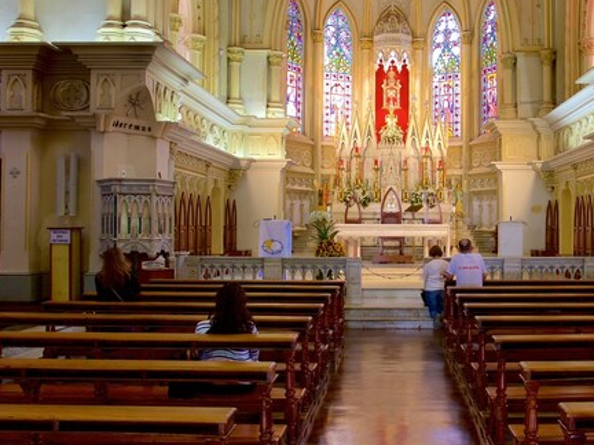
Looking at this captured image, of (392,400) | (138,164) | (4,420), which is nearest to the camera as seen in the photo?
(4,420)

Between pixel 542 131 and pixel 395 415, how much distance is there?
17.1 meters

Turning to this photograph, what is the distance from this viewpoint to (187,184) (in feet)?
60.8

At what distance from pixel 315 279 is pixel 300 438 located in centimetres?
784

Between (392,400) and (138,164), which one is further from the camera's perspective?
(138,164)

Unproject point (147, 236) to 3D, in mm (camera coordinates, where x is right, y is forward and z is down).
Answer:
(-2509, 14272, 229)

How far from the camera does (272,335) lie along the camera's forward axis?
5468 mm

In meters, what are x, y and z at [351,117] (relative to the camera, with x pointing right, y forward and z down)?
(2.01, 29.05, -3.84)

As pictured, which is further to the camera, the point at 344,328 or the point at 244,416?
the point at 344,328

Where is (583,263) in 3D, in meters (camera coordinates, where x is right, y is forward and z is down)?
(5.26, 14.24, 0.75)

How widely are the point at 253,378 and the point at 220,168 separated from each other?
17576 mm

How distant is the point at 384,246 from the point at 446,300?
1464cm

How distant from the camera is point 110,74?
585 inches

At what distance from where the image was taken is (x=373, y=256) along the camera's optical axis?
25782 mm

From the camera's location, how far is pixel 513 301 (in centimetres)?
818

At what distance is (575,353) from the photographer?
777cm

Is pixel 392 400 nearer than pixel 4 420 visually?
No

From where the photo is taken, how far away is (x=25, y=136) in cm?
1516

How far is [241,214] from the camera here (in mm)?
23597

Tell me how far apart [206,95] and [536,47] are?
9.78 m

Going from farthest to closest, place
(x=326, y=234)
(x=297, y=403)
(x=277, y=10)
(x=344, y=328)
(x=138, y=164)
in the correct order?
(x=277, y=10) > (x=326, y=234) > (x=138, y=164) > (x=344, y=328) > (x=297, y=403)

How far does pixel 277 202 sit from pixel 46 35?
376 inches

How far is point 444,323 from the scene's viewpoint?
11.0 m
